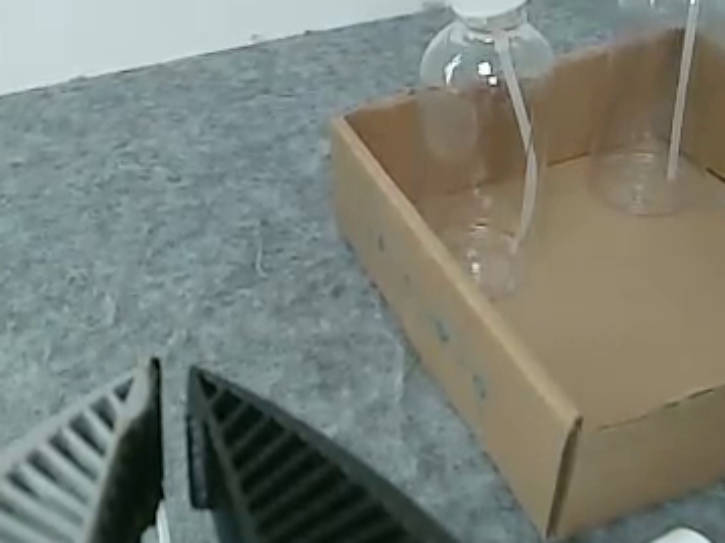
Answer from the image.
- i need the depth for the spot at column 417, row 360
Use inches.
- 12.4 in
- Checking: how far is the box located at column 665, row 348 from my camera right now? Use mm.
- 316 mm
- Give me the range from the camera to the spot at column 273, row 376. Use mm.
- 309 mm
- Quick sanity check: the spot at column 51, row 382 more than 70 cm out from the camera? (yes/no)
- no
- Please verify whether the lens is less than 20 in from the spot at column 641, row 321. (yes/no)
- yes
